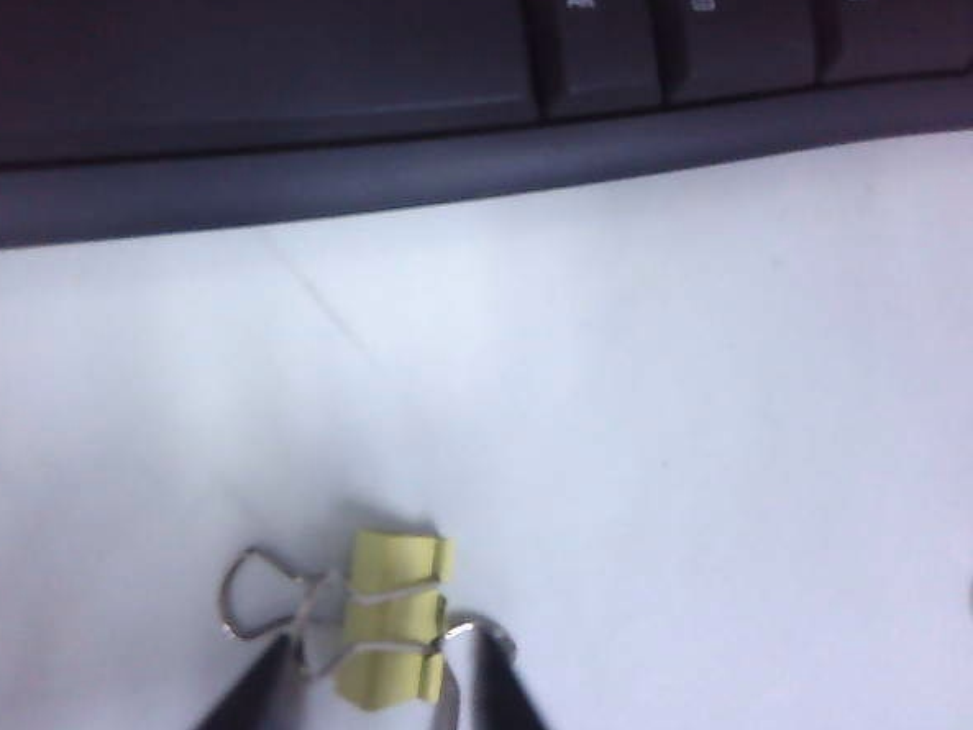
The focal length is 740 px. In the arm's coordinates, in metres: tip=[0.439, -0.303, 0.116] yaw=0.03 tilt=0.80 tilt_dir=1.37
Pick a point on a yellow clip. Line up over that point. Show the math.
Yellow clip: at (394, 619)
Where the gripper would land: (366, 634)
Offset right in the picture ≈ 0.004 m
Offset up in the picture ≈ 0.002 m
Picture right, in the arm's axes = (cos(yaw), sin(yaw)) = (cos(0.03), sin(0.03)) = (1.000, 0.030)
Picture up, in the arm's axes = (-sin(yaw), cos(yaw)) = (-0.030, 1.000)
Move = offset right × picture right + offset up × picture up = 0.004 × (1.000, 0.030) + 0.002 × (-0.030, 1.000) = (0.004, 0.002) m
Target = tip + move = (0.439, -0.303) + (0.004, 0.002) = (0.443, -0.301) m
Distance to move = √(0.004² + 0.002²) = 0.004 m
Already lined up (within 0.02 m)? 0.004 < 0.02, so yes
